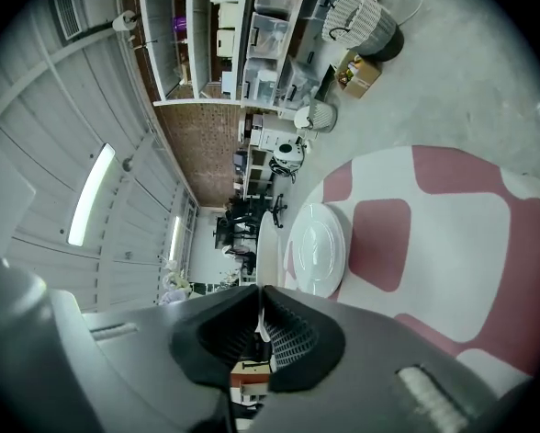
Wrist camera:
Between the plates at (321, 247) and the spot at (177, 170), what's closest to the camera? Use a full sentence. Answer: Comparing the plates at (321, 247) with the spot at (177, 170), the nearer to the camera is the plates at (321, 247).
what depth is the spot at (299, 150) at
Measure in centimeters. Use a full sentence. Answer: The range from the camera to the spot at (299, 150) is 177.1 cm.
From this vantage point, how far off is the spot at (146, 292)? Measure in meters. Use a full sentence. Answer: In camera coordinates, the spot at (146, 292) has a depth of 2.193 m.
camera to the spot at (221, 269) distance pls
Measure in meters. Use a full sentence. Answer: The distance from the camera to the spot at (221, 269) is 4.330 m.
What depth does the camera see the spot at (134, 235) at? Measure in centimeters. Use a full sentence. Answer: The camera sees the spot at (134, 235) at a depth of 199.5 cm.
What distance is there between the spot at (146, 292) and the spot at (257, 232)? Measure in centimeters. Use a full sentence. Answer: The spot at (257, 232) lies at a distance from the spot at (146, 292) of about 385.3 cm.
